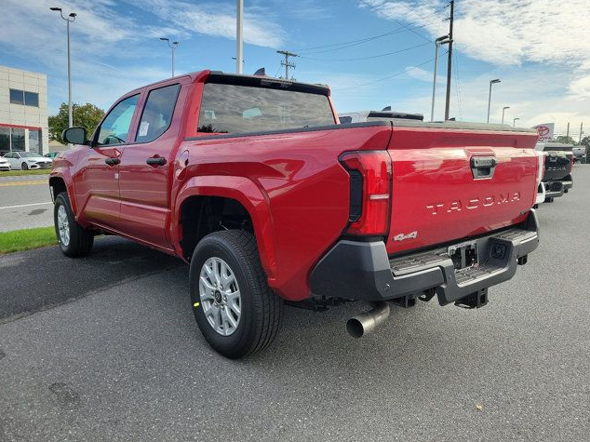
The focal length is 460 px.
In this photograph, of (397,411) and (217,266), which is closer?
(397,411)

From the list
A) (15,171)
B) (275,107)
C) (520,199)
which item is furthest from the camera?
(15,171)

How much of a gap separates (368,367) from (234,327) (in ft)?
2.97

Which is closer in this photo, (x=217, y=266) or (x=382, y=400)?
(x=382, y=400)

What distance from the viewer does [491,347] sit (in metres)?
3.31

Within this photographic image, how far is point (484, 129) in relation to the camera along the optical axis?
2.90 m

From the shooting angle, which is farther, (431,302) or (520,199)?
(431,302)

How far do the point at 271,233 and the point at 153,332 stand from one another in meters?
1.48

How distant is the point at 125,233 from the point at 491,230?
3.44 meters

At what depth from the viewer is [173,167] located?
12.0ft

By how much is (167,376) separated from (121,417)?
1.51 feet

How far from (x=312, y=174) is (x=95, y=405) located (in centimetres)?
175

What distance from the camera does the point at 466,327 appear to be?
367cm

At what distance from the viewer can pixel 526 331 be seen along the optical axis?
11.8 ft

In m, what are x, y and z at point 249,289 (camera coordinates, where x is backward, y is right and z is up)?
(-2.84, -0.28, -0.42)

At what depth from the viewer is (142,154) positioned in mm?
4058

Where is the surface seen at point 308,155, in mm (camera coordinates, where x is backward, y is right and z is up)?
(-2482, 72, 350)

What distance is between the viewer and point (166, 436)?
2308 mm

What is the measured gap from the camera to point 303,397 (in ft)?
8.76

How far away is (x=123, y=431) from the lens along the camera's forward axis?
2347 millimetres

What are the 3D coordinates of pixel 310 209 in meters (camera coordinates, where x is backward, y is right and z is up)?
(-2.49, 0.08, 0.06)

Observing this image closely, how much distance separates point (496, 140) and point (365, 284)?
1.47 meters

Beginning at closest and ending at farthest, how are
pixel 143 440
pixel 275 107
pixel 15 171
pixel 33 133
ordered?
pixel 143 440, pixel 275 107, pixel 15 171, pixel 33 133
